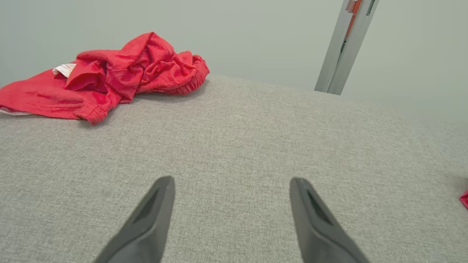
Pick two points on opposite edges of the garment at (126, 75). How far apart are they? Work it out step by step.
Actual size ≈ 22.8 cm
Edges: (10, 114), (191, 54)
Size in the image = sqrt((191 - 10)^2 + (114 - 54)^2) = 191 px
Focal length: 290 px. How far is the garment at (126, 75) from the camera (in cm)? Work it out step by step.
Distance = focal length * actual size / size in the image = 290 * 22.8 / 191 = 34.6 cm
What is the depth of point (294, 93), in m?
0.452
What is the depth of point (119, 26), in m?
0.736
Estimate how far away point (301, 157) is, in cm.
29.6
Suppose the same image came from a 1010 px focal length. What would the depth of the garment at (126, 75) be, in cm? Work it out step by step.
Distance = focal length * actual size / size in the image = 1010 * 22.8 / 191 = 120.6 cm
